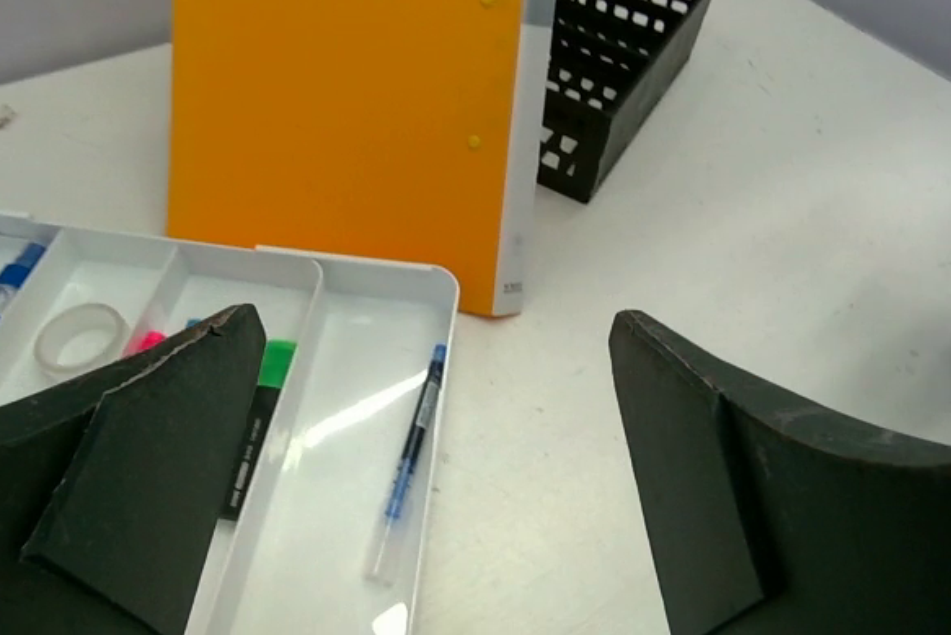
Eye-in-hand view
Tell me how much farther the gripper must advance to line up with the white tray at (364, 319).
Along the tool axis, the white tray at (364, 319) sits beyond the tool tip by 6.1 in.
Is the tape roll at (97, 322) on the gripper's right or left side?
To grasp the tape roll at (97, 322), the jaws have to slide left.
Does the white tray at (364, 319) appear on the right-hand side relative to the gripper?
no
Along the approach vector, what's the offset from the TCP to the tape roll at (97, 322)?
Moving straight along its axis, the tool tip reaches the level of the tape roll at (97, 322) after 5.4 in.
